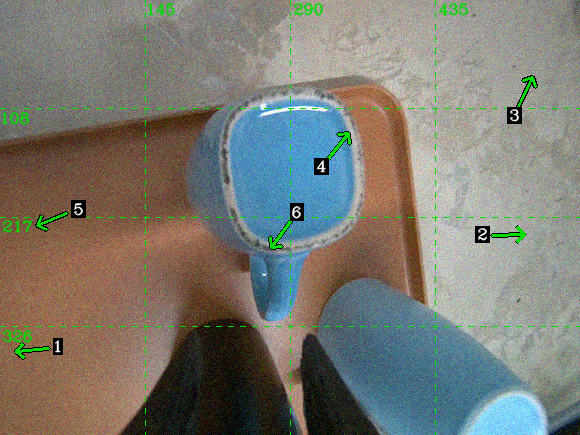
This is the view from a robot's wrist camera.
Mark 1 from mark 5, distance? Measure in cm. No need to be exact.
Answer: 8 cm.
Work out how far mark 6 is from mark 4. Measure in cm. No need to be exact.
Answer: 5 cm.
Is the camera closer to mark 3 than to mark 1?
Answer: No.
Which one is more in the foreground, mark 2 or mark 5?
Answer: Mark 5.
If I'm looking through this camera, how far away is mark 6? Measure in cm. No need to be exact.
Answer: 8 cm.
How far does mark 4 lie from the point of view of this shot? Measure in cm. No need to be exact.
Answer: 9 cm.
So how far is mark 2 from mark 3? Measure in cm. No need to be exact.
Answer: 15 cm.
